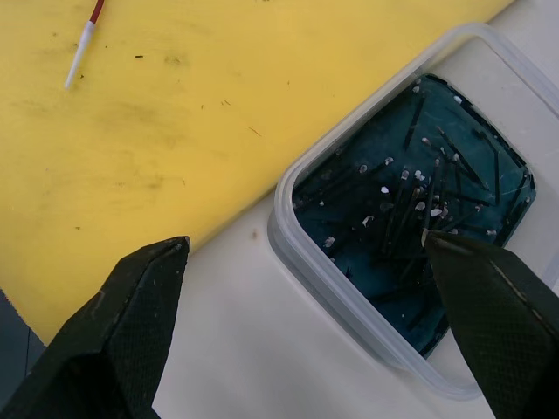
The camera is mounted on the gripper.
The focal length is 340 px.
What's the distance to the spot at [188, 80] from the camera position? 18.9 cm
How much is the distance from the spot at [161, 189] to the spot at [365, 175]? 11.3 cm
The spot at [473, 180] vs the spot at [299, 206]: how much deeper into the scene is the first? 3.5 cm
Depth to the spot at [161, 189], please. 16.8 cm
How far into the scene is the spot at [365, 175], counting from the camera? 20.0 cm
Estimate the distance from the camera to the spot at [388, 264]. 19.0 cm
